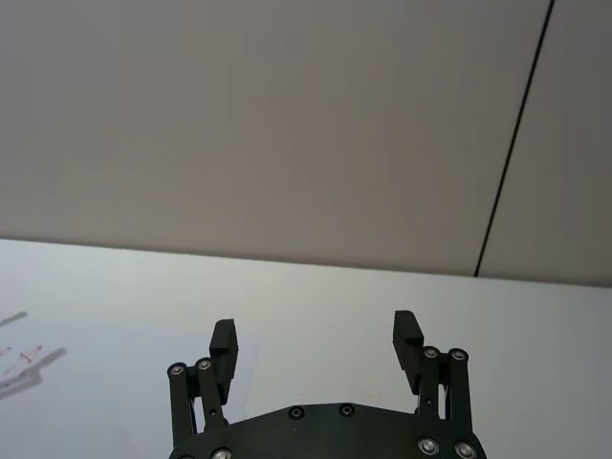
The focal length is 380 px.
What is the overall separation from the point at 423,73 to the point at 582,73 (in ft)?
0.510

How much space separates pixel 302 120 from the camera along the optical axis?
1.333 ft

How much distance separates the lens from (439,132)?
0.405 m

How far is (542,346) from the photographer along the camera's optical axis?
0.382 metres

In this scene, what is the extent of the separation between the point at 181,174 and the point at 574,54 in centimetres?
42.8

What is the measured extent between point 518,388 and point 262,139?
354 millimetres

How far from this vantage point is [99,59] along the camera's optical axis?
1.270ft

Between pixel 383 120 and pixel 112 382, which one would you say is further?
pixel 383 120

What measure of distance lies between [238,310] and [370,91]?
267 mm

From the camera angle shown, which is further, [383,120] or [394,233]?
[394,233]

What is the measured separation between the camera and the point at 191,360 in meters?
0.338

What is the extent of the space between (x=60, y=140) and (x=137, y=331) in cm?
24.6

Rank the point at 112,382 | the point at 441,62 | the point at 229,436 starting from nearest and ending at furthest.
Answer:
the point at 229,436 → the point at 112,382 → the point at 441,62

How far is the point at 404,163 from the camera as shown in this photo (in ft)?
1.389

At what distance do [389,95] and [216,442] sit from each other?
0.366 m

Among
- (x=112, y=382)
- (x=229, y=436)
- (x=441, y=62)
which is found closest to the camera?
(x=229, y=436)

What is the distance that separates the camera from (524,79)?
374 millimetres

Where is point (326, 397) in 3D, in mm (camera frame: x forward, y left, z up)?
(320, -16, -144)

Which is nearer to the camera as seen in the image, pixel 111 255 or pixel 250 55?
pixel 250 55

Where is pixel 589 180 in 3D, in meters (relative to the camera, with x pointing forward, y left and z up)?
(0.415, -0.315, 0.055)

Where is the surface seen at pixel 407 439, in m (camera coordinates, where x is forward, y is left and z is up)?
(0.100, -0.027, -0.056)

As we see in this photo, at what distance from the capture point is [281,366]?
0.343m

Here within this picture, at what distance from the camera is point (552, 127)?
0.393 meters
